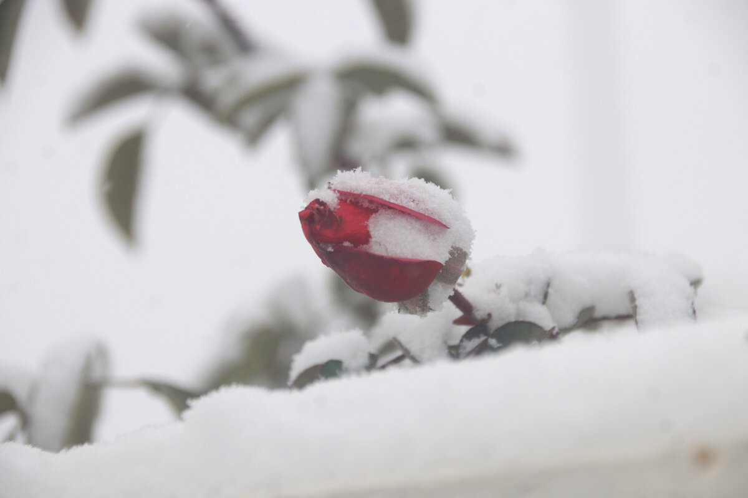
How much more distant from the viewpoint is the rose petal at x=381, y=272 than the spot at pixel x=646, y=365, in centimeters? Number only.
4.0
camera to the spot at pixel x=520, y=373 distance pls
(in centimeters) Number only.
13.9
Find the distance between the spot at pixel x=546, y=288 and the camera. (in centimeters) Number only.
22.3
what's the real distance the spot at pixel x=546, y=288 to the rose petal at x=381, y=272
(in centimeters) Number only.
7.0
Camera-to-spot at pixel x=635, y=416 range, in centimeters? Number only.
12.8
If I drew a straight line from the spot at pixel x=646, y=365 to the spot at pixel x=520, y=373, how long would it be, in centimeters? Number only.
2.1
